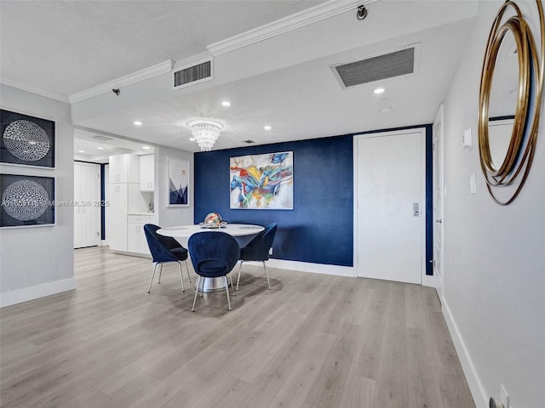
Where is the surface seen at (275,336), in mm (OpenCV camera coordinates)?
(26, 1146, 2242)

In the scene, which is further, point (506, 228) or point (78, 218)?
point (78, 218)

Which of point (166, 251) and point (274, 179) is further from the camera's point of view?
point (274, 179)

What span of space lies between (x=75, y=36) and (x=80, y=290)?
118 inches

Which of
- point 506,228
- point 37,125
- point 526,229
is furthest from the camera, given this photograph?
point 37,125

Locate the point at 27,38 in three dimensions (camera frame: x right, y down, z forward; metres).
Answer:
(-2.06, -1.40, 2.18)

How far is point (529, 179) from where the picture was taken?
90cm

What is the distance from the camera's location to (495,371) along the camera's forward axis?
1214 mm

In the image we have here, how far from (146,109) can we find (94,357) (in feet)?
8.15

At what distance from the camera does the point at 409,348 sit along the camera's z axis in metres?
2.05

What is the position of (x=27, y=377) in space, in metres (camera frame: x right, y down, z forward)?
(-1.61, 1.14, 1.70)

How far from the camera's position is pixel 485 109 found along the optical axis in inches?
50.9

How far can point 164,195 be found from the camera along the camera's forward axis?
5.21 m

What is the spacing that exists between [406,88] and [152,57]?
2.45 meters

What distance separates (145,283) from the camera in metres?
3.72

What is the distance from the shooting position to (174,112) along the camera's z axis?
3.10m

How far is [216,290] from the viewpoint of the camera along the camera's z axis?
11.1ft

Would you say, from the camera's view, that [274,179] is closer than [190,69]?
No

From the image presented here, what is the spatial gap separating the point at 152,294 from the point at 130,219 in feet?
10.0

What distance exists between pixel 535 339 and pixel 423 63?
1.97 metres

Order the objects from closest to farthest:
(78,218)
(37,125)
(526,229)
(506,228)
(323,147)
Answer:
(526,229) < (506,228) < (37,125) < (323,147) < (78,218)

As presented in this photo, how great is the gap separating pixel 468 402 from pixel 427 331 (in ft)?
2.83

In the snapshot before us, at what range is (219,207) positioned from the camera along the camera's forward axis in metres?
5.44
